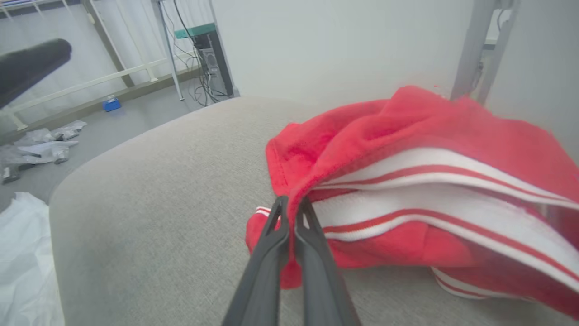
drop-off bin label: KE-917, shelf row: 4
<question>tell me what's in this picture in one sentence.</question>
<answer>a dark gripper is pinching a piece of red fabric with white stripes over a grey surface, with some cables and a blue object on the floor behind.</answer>
<question>The spot at pixel <347, 111> — depth? Reply in plain English.</question>
<answer>Roughly 23.1 cm.</answer>
<question>Depth estimate for the spot at pixel <375, 42>, please. Reply in plain English.</question>
<answer>Looks like 55.8 cm.</answer>
<question>Depth of the spot at pixel <245, 35> from the viewer? Reply in plain English.</question>
<answer>Looks like 85.7 cm.</answer>
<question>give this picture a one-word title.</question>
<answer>laundry</answer>
<question>Depth order question: does the point near <158, 204> come after the spot at pixel <298, 15> going away from the camera?</question>
<answer>No</answer>
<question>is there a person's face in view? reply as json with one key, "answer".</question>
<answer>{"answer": "no"}</answer>
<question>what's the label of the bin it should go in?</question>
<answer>bin KE-917</answer>
